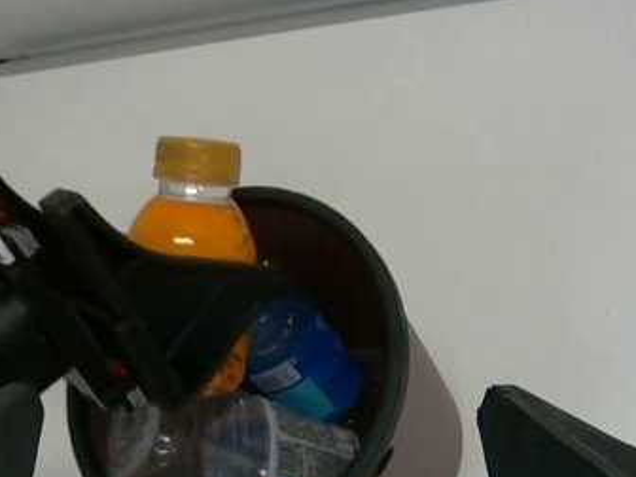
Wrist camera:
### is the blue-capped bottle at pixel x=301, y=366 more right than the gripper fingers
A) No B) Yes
B

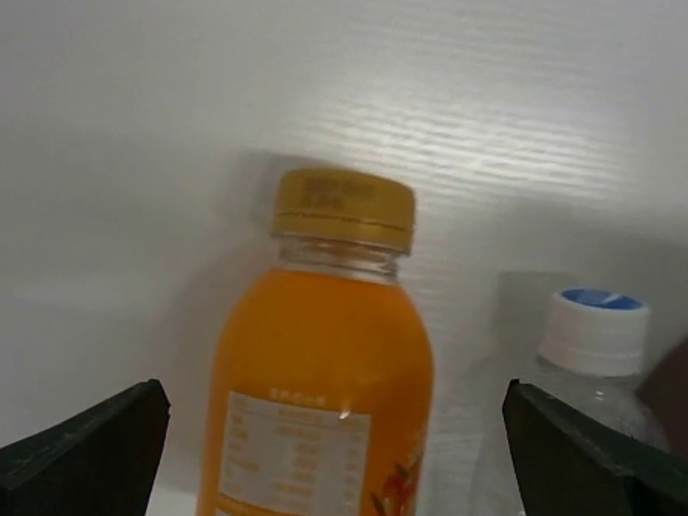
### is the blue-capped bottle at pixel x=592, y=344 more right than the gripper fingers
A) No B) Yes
B

